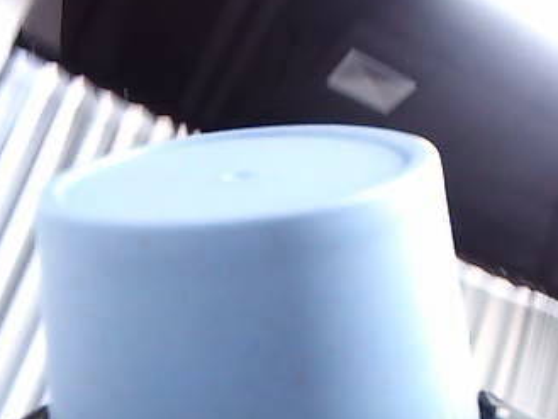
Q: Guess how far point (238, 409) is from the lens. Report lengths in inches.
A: The depth is 3.5 inches.
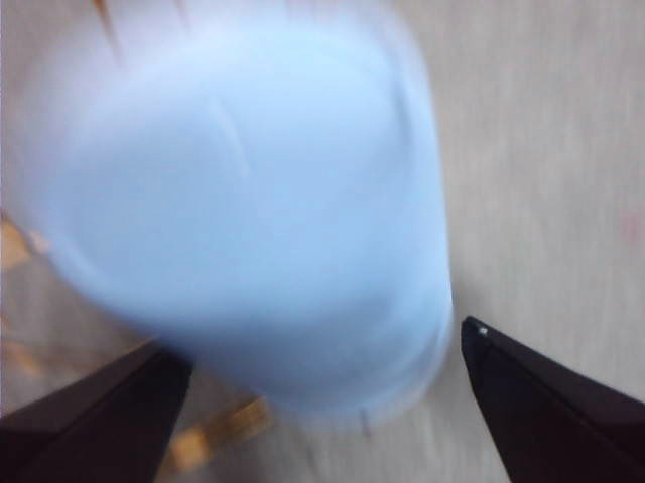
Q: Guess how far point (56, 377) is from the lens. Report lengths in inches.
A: The depth is 7.6 inches.
